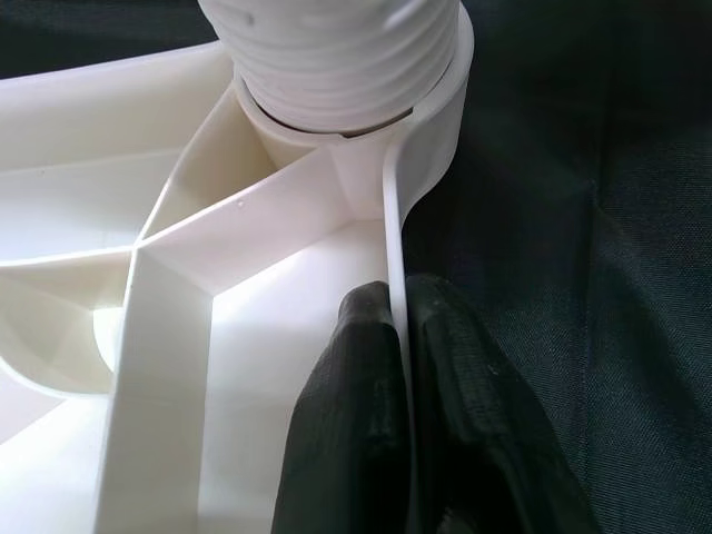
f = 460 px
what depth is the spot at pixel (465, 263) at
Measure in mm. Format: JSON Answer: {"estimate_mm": 129}
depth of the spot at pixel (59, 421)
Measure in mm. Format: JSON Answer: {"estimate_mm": 144}
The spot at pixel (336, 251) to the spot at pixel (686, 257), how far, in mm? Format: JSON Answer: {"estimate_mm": 96}
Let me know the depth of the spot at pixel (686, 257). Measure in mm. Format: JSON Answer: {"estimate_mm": 115}
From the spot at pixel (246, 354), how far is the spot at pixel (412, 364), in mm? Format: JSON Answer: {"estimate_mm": 74}
